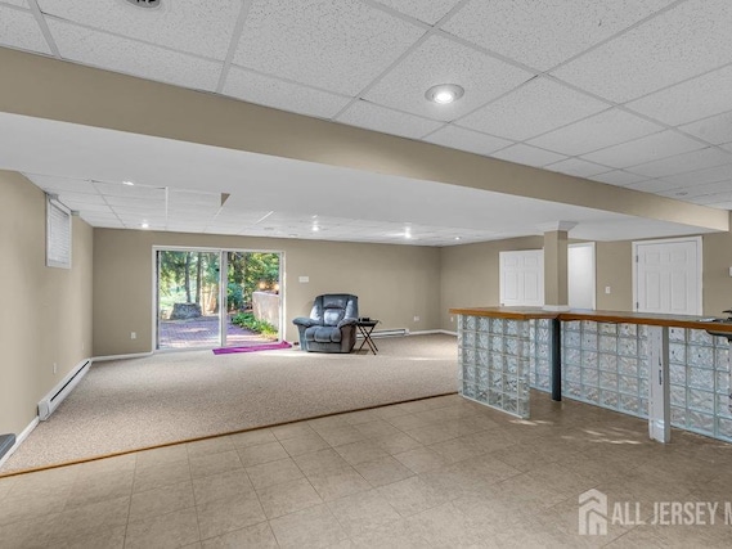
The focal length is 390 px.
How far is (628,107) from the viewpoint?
226cm

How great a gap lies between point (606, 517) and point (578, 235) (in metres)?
4.61

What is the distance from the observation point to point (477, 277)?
8.98 metres

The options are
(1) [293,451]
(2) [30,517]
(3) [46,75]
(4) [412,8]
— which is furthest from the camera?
(1) [293,451]

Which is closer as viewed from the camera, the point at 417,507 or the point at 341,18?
the point at 341,18

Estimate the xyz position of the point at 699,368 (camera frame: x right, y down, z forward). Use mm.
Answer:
(2767, 780, 3201)

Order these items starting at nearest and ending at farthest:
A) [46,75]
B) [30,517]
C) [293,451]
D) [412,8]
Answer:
[412,8]
[46,75]
[30,517]
[293,451]

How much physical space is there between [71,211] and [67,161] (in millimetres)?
3384

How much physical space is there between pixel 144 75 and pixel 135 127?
261mm

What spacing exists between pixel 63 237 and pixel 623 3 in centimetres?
579

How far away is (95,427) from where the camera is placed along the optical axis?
3.60 meters

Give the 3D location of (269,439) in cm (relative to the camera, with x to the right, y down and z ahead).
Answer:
(-81, 138, 328)

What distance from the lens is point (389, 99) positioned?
219cm

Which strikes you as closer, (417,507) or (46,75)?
(46,75)

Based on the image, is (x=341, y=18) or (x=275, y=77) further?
(x=275, y=77)

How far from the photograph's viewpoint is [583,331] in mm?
4074

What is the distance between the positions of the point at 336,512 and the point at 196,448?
1.49 metres

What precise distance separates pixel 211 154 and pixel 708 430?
170 inches

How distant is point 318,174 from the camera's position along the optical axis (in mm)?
2649

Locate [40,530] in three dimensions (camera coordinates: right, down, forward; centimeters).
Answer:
(-174, 137, 210)

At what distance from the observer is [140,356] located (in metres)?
6.88

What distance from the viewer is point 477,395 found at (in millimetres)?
4243

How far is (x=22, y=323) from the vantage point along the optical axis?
3415mm
